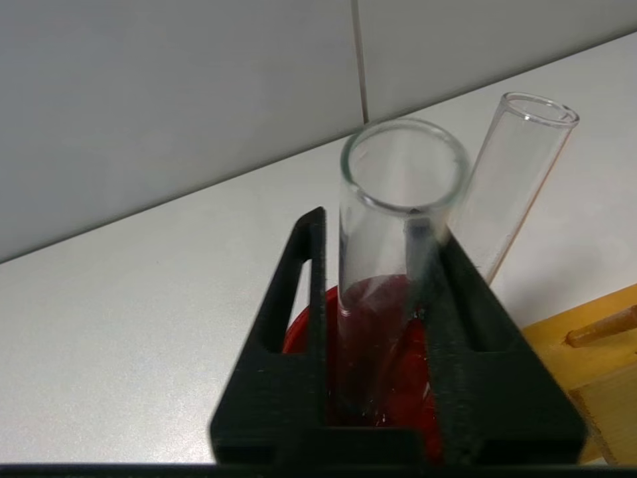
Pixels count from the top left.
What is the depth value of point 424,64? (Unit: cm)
26 centimeters.
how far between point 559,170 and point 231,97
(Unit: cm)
20 centimeters.
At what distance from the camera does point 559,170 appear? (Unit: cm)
26 centimeters.
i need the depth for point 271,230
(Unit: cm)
28 centimeters.
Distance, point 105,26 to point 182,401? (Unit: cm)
19 centimeters.
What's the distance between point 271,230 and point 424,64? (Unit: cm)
14 centimeters.
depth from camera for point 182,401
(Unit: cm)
24 centimeters.
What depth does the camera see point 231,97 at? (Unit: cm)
24 centimeters.
